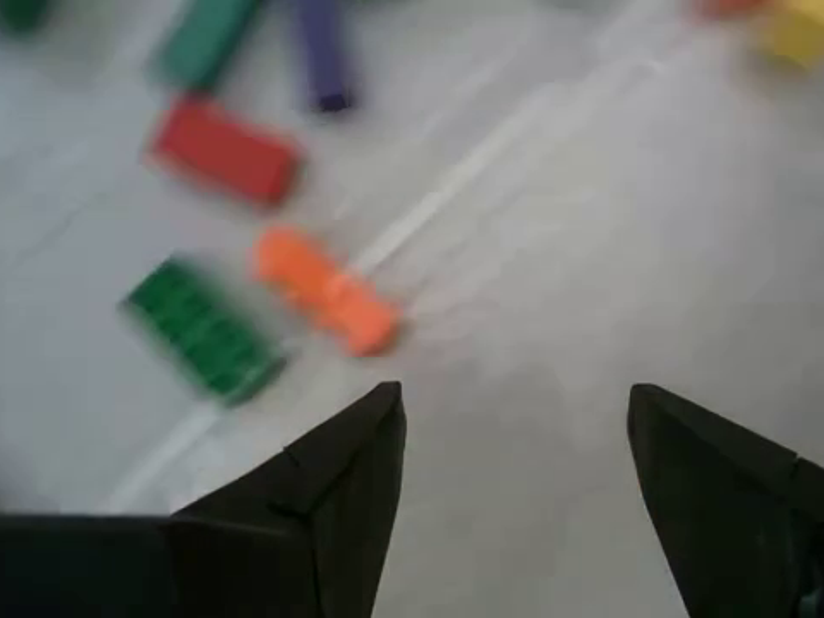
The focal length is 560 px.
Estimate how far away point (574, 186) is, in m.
0.26
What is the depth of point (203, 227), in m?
0.26
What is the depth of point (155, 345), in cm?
25.1
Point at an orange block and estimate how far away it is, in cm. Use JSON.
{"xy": [327, 294], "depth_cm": 22.1}
